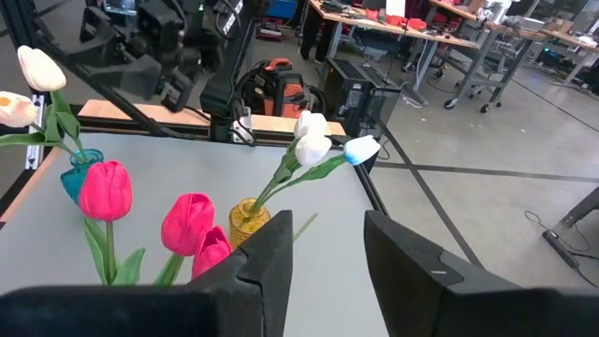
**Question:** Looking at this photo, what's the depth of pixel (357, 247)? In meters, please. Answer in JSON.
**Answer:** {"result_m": 0.624}

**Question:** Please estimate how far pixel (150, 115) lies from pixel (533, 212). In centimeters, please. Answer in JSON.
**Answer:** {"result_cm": 274.9}

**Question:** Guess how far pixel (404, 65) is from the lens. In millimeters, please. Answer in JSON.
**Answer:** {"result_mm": 3957}

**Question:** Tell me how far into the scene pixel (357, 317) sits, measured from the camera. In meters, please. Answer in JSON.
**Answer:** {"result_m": 0.506}

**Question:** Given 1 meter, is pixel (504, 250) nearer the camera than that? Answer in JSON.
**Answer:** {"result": false}

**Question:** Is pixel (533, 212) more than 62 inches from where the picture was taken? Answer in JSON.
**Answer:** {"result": true}

